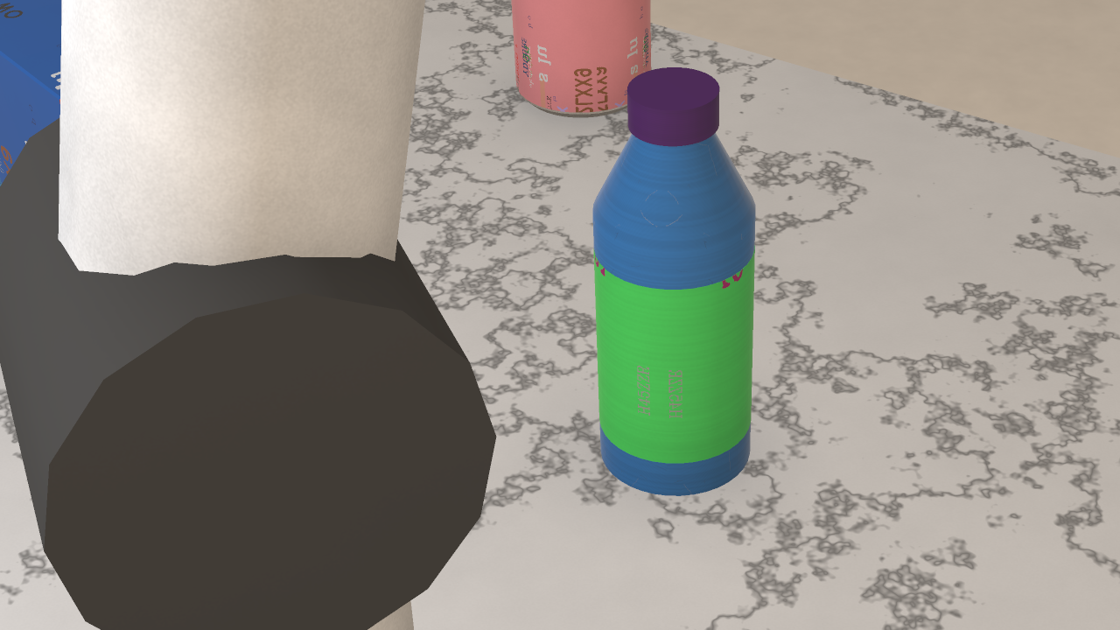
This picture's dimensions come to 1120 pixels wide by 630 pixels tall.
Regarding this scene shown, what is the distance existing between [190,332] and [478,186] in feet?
1.624

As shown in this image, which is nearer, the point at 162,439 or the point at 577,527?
the point at 162,439

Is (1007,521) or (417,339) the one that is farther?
(1007,521)

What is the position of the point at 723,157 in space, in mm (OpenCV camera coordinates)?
(54, -52, 631)

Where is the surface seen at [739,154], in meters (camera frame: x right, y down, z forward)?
(0.083, -0.074, 0.882)

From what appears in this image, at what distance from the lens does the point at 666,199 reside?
2.044 feet

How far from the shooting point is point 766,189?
33.69 inches

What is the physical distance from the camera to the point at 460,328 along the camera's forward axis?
775 mm

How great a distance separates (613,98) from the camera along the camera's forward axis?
91.0 centimetres

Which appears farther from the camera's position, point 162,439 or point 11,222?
point 11,222

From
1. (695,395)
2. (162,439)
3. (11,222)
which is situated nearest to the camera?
(162,439)

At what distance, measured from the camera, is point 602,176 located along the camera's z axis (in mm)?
871

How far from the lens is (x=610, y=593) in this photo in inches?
25.35

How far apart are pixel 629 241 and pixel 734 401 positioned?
7.8 cm

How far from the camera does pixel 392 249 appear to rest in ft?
1.385

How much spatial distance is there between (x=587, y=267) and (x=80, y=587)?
430 mm

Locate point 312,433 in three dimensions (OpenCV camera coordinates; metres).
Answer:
(-0.052, 0.025, 0.401)

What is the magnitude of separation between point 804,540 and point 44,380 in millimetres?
332

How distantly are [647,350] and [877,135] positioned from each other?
28.5cm

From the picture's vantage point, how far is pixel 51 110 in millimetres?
632

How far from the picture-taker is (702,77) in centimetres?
62.8

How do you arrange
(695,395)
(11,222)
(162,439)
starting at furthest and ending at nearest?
(695,395)
(11,222)
(162,439)

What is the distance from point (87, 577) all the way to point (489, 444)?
0.294 feet
